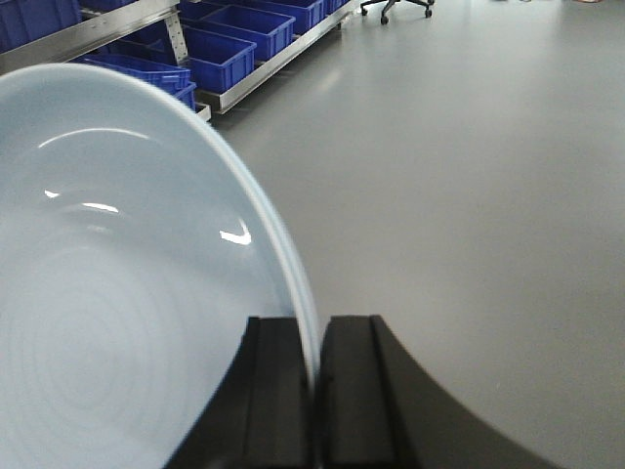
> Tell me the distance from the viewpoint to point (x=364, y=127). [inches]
90.3 in
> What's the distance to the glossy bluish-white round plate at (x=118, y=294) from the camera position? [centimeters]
15.0 cm
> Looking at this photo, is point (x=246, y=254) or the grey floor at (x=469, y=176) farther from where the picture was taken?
The grey floor at (x=469, y=176)
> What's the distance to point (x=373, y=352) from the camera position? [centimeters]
9.9 cm
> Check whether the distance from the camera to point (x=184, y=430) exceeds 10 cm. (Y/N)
Y
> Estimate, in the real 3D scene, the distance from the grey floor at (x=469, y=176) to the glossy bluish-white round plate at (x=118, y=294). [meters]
1.932 m
